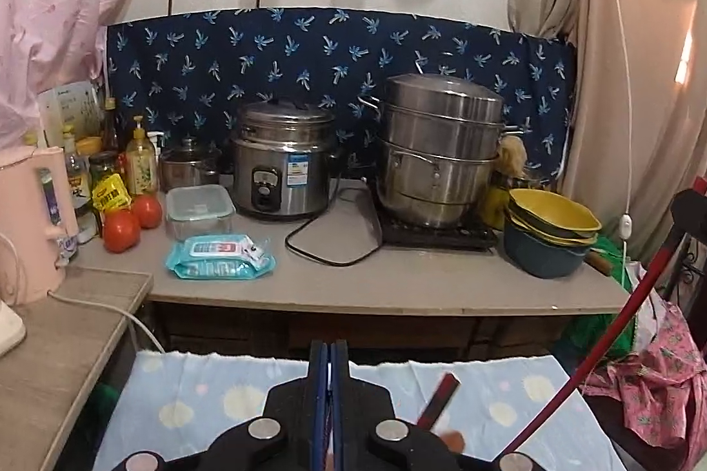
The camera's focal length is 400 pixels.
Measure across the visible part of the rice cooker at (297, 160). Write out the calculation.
Physical size ≈ 23.6 cm
Edge pixels: (233, 156), (333, 163)
Apparent size = sqrt((333 - 233)^2 + (163 - 156)^2) = 100 px
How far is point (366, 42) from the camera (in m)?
0.99
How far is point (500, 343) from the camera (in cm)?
88.0
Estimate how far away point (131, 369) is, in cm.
55.3
